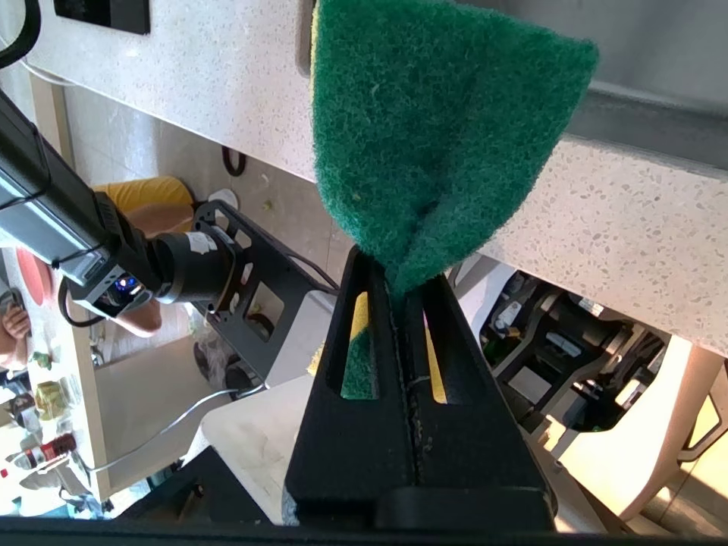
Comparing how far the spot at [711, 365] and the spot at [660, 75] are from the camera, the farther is the spot at [711, 365].
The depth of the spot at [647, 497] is 100.7cm.
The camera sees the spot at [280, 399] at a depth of 35.4cm.
